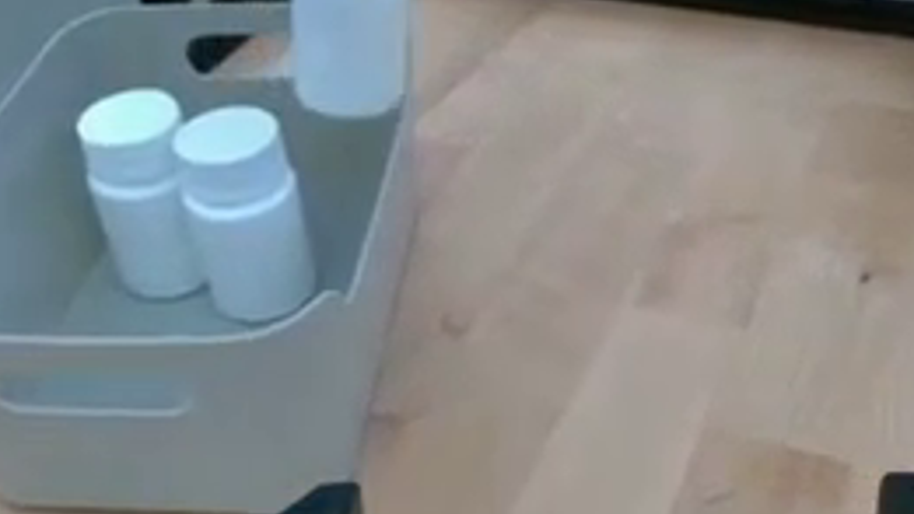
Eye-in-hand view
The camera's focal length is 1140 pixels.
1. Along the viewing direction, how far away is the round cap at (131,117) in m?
0.388
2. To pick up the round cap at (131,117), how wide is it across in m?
0.031
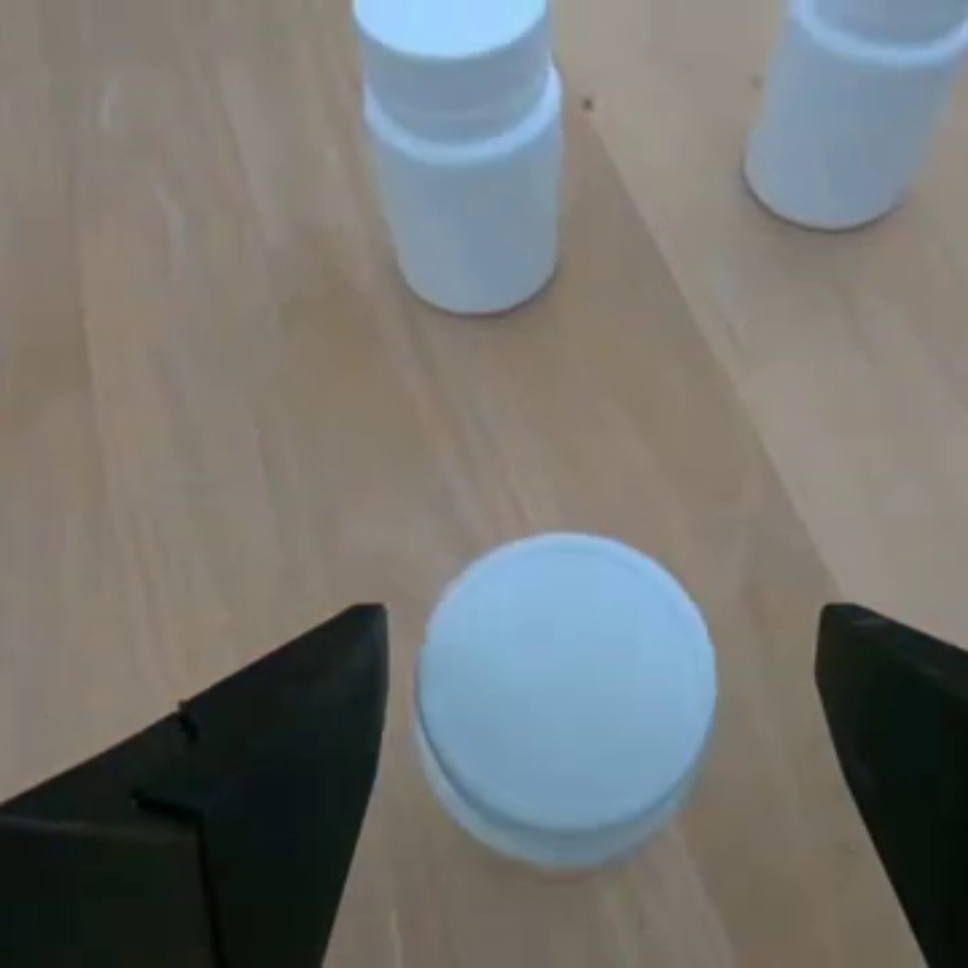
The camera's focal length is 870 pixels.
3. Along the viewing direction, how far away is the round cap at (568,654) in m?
0.101
